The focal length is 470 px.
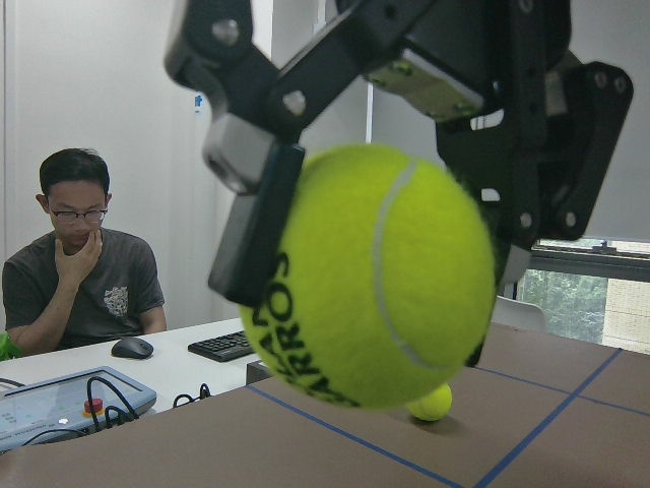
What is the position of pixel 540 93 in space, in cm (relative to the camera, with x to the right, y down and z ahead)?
(6.5, -4.6, 14.1)

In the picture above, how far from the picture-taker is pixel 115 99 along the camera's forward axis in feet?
8.03

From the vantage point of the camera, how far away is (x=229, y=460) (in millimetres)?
558

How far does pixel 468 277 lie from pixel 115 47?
2760 mm

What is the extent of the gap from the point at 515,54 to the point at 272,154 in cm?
7.8

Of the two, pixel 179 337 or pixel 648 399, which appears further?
pixel 179 337

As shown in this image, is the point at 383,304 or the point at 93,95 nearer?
the point at 383,304

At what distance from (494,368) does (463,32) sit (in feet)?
2.93

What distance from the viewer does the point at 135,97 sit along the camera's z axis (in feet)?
8.29

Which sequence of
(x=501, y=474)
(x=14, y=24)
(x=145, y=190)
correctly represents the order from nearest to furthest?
1. (x=501, y=474)
2. (x=14, y=24)
3. (x=145, y=190)

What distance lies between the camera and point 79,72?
231.0cm

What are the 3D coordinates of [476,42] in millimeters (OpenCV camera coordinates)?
(43, -58, 134)

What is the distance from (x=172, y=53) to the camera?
110 millimetres

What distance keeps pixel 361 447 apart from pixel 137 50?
8.313 ft

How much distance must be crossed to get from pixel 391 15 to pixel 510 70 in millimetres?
43

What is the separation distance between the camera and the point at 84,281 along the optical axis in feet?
4.89

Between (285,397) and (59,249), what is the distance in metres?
1.03

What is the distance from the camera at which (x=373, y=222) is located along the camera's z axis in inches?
4.53

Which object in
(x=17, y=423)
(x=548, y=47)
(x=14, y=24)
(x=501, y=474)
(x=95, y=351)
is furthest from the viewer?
(x=14, y=24)

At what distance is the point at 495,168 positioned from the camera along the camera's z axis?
15.5cm

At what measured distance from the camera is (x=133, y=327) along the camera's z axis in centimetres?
160.0

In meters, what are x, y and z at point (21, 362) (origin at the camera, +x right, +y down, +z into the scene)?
(-0.715, 0.275, 1.108)

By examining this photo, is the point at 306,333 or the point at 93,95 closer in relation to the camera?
the point at 306,333
